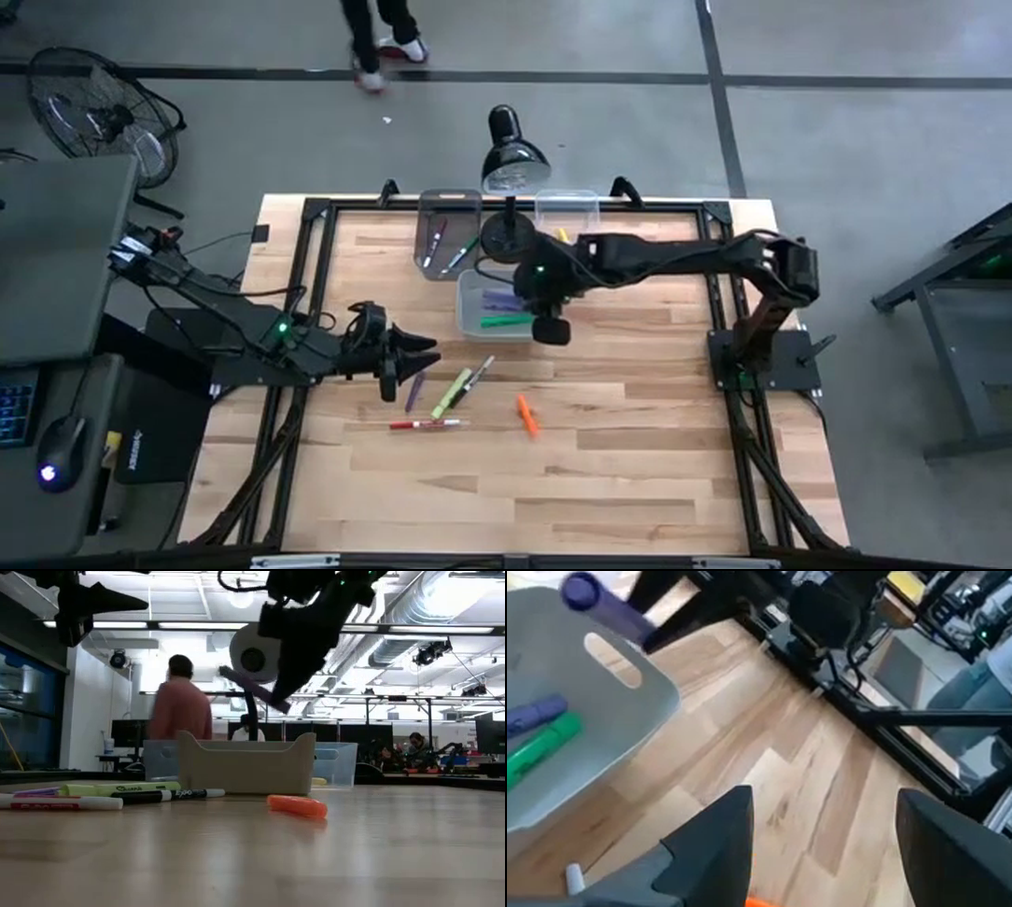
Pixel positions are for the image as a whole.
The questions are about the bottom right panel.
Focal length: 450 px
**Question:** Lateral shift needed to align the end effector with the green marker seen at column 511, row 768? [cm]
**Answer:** left: 19.5

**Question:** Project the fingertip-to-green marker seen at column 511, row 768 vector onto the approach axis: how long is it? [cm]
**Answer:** 16.8

